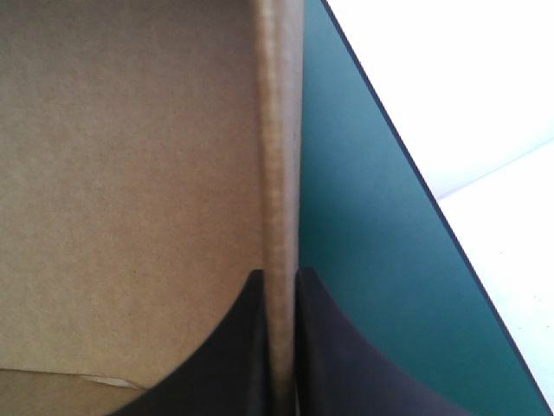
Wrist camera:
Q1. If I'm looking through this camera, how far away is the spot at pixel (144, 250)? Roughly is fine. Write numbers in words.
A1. Nineteen centimetres.

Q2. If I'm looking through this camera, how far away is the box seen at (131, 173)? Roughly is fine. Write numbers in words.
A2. Eighteen centimetres.

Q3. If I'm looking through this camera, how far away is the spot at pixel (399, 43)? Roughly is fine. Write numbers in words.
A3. Twenty-seven centimetres.

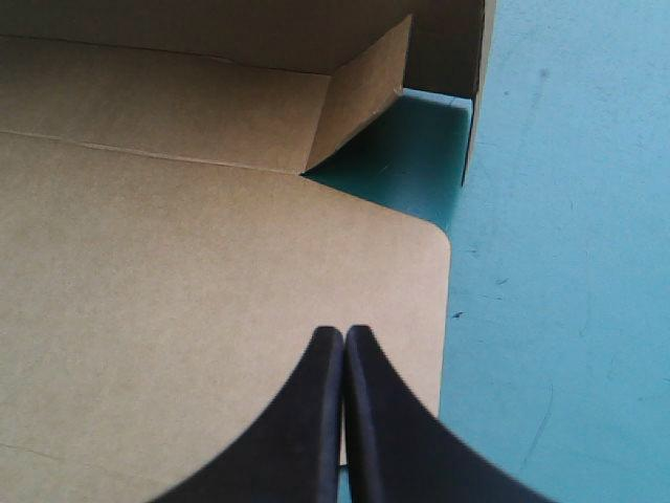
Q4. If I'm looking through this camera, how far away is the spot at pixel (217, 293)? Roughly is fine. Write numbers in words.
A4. Twenty-eight centimetres.

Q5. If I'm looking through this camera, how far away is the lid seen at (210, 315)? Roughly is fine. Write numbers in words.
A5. Twenty-seven centimetres.

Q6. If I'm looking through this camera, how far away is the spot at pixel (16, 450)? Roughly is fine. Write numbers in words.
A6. Twenty-three centimetres.

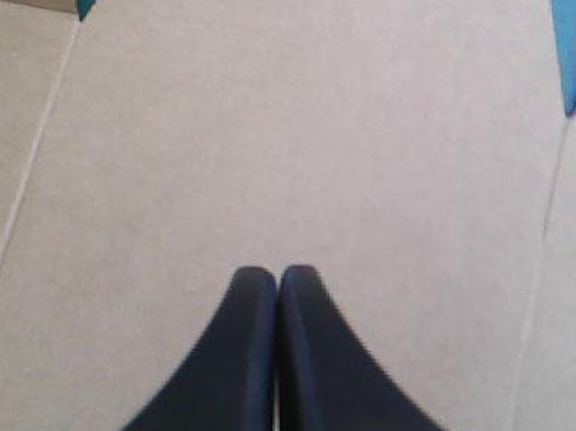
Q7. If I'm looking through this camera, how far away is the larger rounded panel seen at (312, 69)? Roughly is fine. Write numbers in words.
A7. Twenty-seven centimetres.

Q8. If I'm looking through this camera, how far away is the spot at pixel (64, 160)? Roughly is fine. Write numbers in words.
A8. Twenty-eight centimetres.

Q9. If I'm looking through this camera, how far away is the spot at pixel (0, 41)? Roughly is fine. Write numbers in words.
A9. Twenty-nine centimetres.

